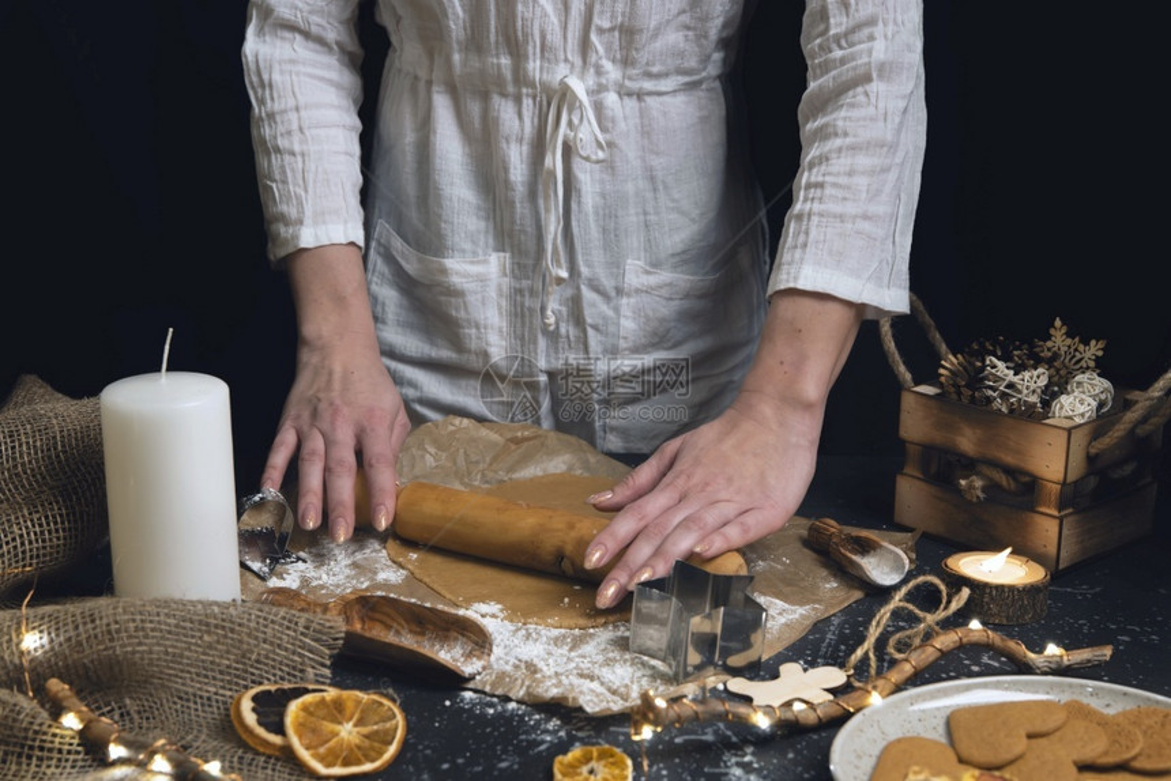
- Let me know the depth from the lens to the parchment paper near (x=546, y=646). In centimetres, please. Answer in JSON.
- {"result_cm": 124.9}
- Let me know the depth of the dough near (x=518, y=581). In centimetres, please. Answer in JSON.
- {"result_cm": 134.5}
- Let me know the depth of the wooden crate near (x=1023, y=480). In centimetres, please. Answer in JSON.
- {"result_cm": 138.7}
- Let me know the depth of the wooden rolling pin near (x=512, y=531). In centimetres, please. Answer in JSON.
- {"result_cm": 135.2}
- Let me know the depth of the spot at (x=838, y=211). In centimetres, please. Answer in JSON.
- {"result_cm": 143.2}
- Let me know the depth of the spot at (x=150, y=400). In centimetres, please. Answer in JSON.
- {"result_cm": 118.0}
